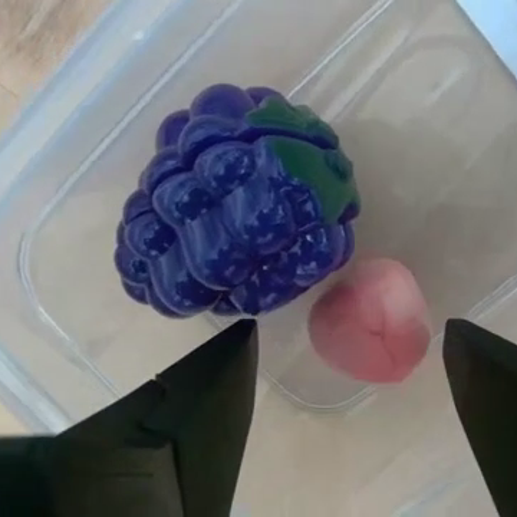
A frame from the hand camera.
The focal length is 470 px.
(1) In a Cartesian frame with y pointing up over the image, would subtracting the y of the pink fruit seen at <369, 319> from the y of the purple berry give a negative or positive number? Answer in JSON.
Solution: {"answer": "positive"}
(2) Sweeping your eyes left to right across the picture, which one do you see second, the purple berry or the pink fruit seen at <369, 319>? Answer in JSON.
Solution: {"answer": "the pink fruit"}
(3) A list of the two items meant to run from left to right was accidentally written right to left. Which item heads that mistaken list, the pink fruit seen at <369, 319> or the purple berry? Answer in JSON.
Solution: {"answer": "the pink fruit"}
